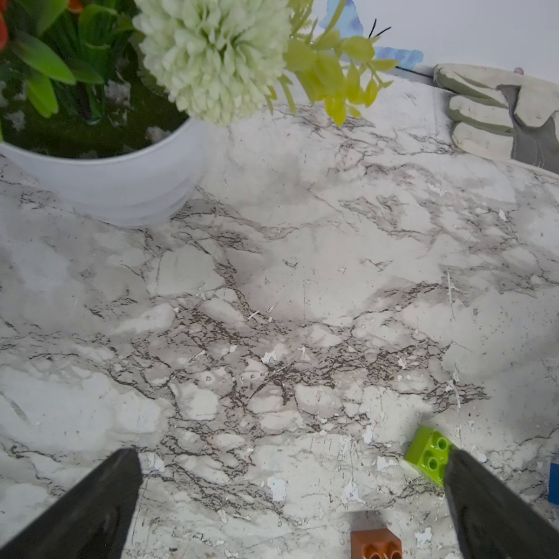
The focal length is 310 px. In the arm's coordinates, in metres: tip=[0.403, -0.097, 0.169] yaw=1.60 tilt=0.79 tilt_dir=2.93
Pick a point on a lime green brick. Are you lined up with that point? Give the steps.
Lime green brick: pixel (427, 455)
Spot straight below the gripper: (239, 417)
Offset right in the picture: about 0.143 m
Offset up in the picture: about -0.027 m
Picture right, in the arm's axes = (cos(yaw), sin(yaw)) = (cos(1.60), sin(1.60)) = (-0.029, 1.000)
Picture up, in the arm's axes = (-sin(yaw), cos(yaw)) = (-1.000, -0.029)
Move = offset right * picture right + offset up * picture up = 0.143 * (-0.029, 1.000) + (-0.027) * (-1.000, -0.029) = (0.023, 0.144) m
New position = tip + move = (0.403, -0.097) + (0.023, 0.144) = (0.426, 0.047) m
Length of the move = sqrt(0.023^2 + 0.144^2) = 0.146 m
Lined up (within 0.02 m)? 0.146 >= 0.02, so no
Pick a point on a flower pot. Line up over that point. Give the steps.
Flower pot: pixel (132, 189)
Spot straight below the gripper: (239, 417)
Offset right in the picture: about -0.072 m
Offset up in the picture: about 0.117 m
Picture right, in the arm's axes = (cos(yaw), sin(yaw)) = (cos(1.60), sin(1.60)) = (-0.029, 1.000)
Picture up, in the arm's axes = (-sin(yaw), cos(yaw)) = (-1.000, -0.029)
Move = offset right * picture right + offset up * picture up = -0.072 * (-0.029, 1.000) + 0.117 * (-1.000, -0.029) = (-0.115, -0.075) m
New position = tip + move = (0.403, -0.097) + (-0.115, -0.075) = (0.288, -0.172) m
Length of the move = sqrt((-0.115)^2 + (-0.075)^2) = 0.137 m
Lined up before moving (within 0.02 m)? 0.137 >= 0.02, so no
